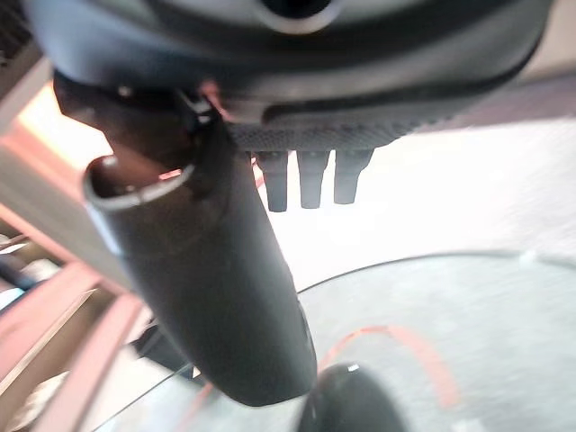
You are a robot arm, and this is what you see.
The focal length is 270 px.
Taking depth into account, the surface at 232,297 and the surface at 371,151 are 69 mm apart.
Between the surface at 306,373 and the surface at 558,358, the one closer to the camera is the surface at 306,373.
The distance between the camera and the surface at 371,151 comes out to 98 mm.
